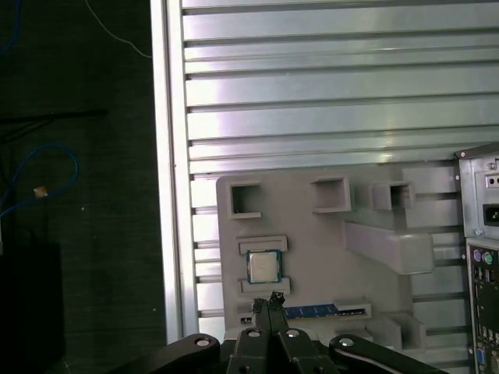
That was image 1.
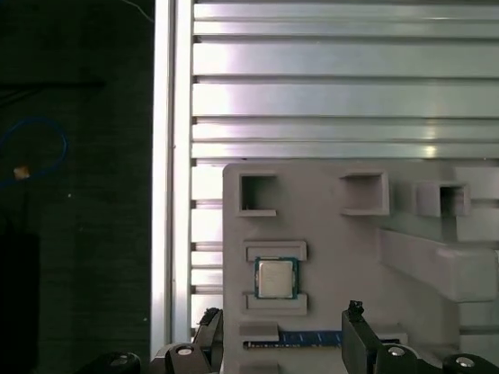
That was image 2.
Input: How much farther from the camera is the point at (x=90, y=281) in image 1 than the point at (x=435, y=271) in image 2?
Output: 0.995 m
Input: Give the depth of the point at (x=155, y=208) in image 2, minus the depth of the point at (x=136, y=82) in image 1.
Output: -0.885 m
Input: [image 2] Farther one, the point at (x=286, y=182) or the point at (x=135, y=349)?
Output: the point at (x=135, y=349)
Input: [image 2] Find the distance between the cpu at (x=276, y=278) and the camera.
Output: approximately 0.315 m
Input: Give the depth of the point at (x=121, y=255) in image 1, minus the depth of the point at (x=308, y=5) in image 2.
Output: 0.865 m
